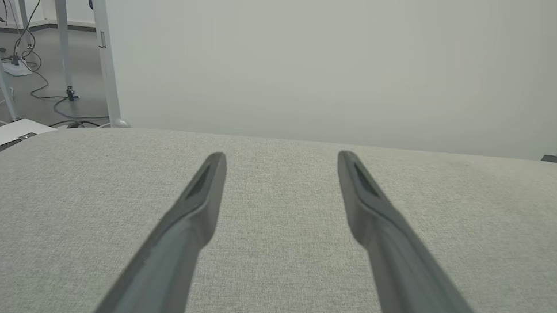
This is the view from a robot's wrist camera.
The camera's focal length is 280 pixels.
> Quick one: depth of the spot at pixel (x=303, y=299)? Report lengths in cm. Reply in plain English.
From the lens, the spot at pixel (x=303, y=299) is about 21.9 centimeters away.
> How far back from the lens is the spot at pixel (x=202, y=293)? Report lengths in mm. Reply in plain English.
In camera coordinates, the spot at pixel (x=202, y=293) has a depth of 210 millimeters.
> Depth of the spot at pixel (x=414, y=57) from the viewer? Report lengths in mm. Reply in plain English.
The distance from the camera to the spot at pixel (x=414, y=57) is 575 millimeters.
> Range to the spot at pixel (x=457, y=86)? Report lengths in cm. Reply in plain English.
From where the picture was taken, the spot at pixel (x=457, y=86) is about 60.9 centimeters away.
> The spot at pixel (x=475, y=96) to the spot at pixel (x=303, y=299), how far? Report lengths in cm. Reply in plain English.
The segment joining the spot at pixel (x=475, y=96) and the spot at pixel (x=303, y=299) has a length of 63.0 centimeters.
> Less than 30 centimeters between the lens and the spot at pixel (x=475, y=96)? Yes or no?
no
